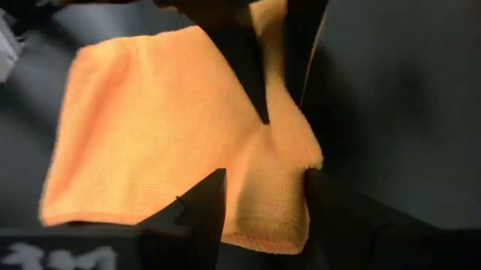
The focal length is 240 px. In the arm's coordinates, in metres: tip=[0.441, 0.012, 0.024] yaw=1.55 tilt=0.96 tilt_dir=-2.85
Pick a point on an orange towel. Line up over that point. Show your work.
Orange towel: pixel (279, 187)
Where the gripper would land: (272, 184)
Error right in the image ≈ 0.003 m
Error up in the image ≈ -0.002 m
Image right, in the arm's axes = (cos(yaw), sin(yaw)) = (cos(1.55), sin(1.55)) = (0.021, 1.000)
Image up, in the arm's axes = (-sin(yaw), cos(yaw)) = (-1.000, 0.021)
Move = error right × image right + error up × image up = 0.003 × (0.021, 1.000) + (-0.002) × (-1.000, 0.021) = (0.002, 0.003) m
Target = tip + move = (0.441, 0.012) + (0.002, 0.003) = (0.443, 0.015) m
Distance to move = √(0.002² + 0.003²) = 0.004 m
Lined up to begin with (within 0.02 m)? 0.004 < 0.02, so yes
